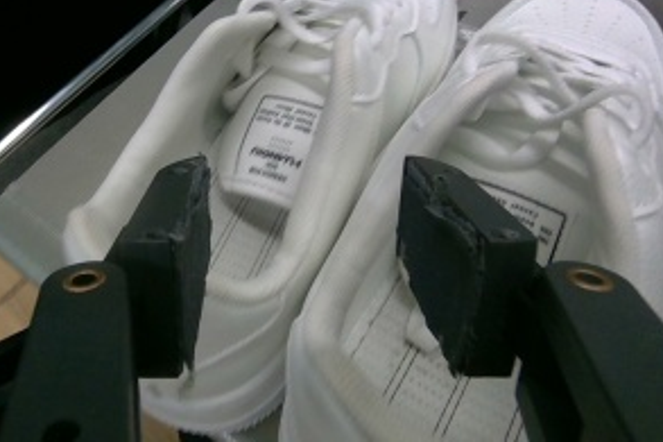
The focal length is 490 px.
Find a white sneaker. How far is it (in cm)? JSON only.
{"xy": [302, 78], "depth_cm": 21.1}
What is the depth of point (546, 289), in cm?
6.7
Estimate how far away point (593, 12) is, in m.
0.223
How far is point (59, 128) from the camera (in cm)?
30.4
